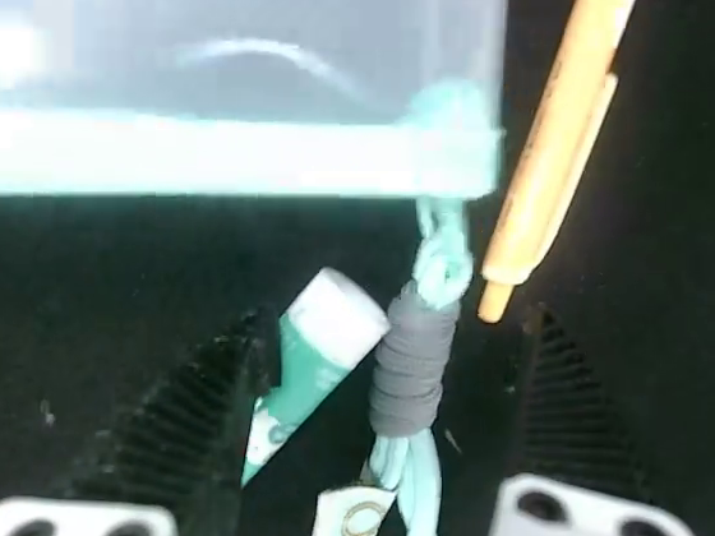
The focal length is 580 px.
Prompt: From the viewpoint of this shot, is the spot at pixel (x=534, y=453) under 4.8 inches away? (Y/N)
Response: Y

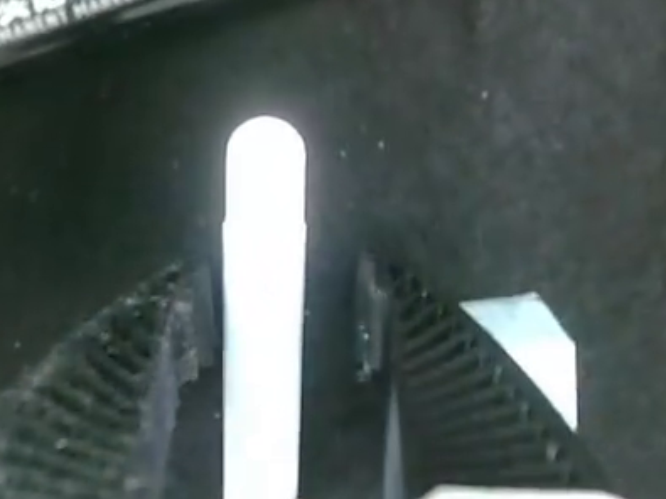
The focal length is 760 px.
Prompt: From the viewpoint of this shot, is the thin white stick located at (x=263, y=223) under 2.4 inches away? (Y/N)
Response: N

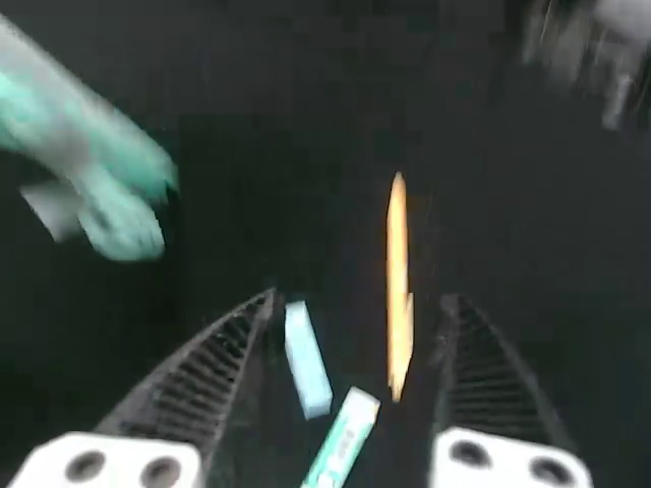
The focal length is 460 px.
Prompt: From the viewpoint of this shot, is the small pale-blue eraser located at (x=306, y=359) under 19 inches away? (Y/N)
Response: Y

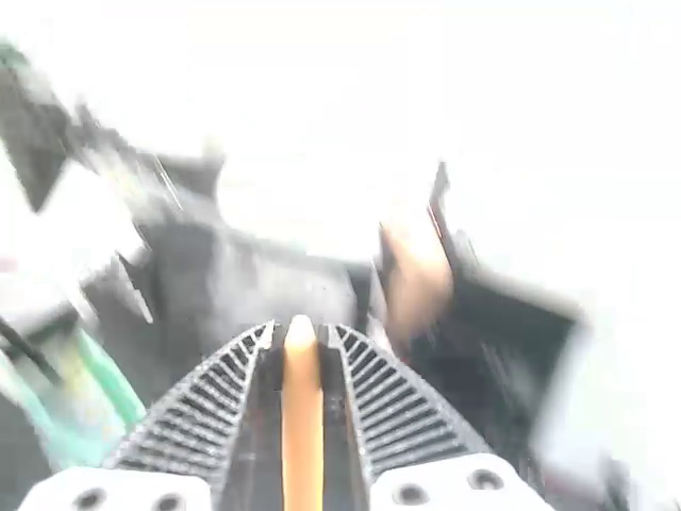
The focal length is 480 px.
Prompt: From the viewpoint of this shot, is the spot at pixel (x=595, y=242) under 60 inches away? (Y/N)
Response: Y

